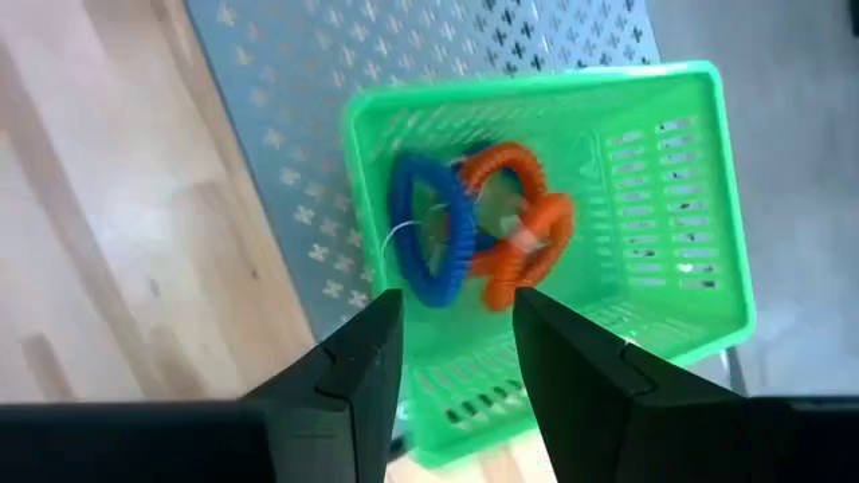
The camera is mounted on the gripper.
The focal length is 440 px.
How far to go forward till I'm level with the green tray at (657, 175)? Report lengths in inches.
5.0 in
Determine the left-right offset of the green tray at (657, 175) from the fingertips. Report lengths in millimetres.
Right: 109 mm
